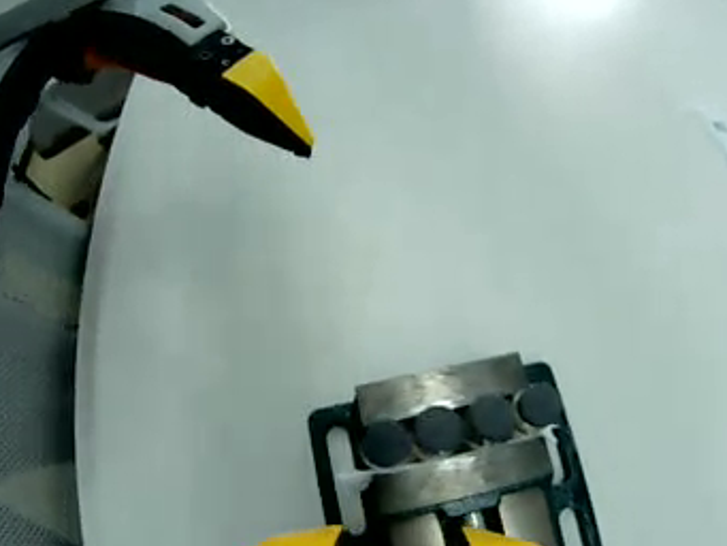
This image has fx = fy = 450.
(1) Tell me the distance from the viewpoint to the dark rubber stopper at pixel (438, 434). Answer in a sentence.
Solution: The dark rubber stopper at pixel (438, 434) lies at roughly 17 cm from the camera.
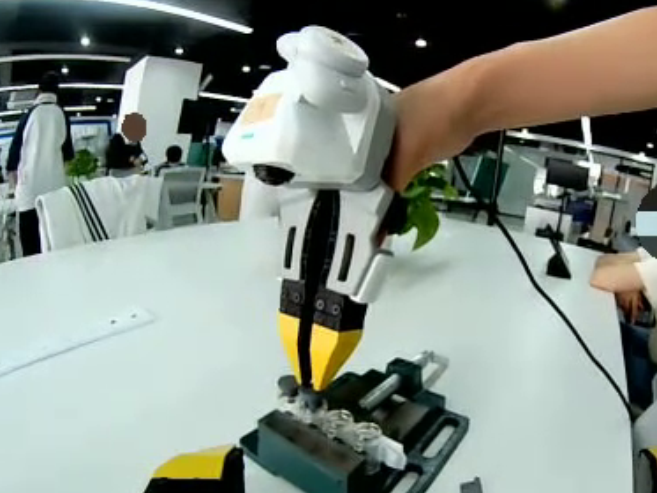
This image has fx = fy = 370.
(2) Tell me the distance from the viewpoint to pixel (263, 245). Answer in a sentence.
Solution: Pixel (263, 245) lies at roughly 98 cm from the camera.
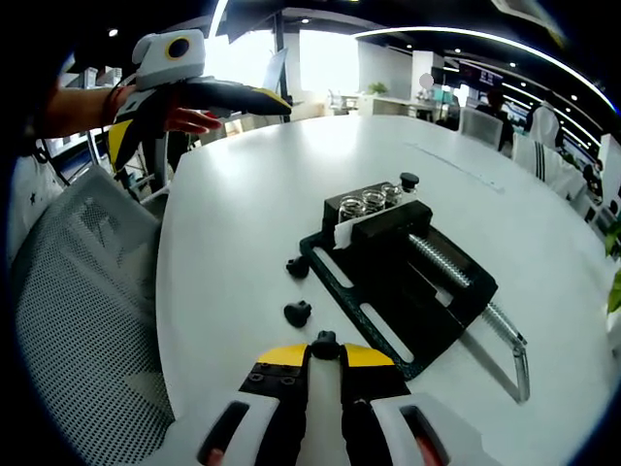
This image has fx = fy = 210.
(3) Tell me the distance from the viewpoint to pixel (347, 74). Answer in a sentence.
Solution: Pixel (347, 74) lies at roughly 368 cm from the camera.
